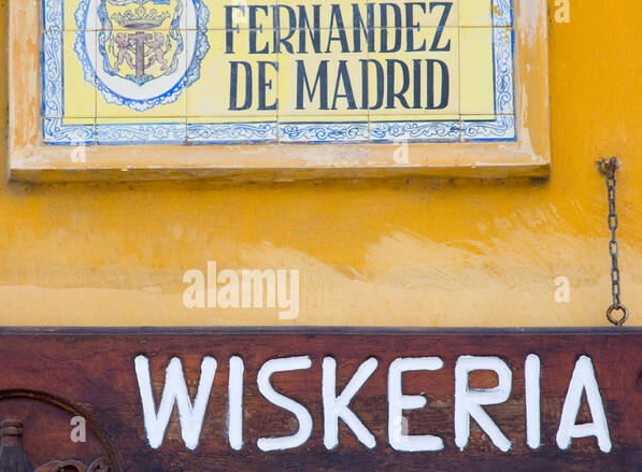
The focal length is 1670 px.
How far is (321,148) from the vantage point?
472 cm

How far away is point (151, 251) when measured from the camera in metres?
4.70

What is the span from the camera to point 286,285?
4693 millimetres

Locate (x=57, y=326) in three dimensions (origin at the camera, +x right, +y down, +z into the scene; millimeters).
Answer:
(-729, 249, 4589)

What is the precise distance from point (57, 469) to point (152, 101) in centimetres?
108

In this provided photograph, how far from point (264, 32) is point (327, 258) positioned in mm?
671

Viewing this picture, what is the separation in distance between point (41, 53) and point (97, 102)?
0.21m

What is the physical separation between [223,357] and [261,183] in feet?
1.77

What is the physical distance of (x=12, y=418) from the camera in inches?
175

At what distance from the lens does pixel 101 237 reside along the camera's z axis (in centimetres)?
471

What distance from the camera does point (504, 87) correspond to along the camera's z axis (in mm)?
4761

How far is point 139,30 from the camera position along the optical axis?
478 centimetres

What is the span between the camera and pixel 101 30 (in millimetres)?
4775

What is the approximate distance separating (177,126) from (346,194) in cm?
51

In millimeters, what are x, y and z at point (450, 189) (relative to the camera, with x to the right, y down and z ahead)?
(364, -130, 4759)

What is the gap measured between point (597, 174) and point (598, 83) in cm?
27

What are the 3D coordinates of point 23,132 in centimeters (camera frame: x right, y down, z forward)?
(-83, -29, 466)

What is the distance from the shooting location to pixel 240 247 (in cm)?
471
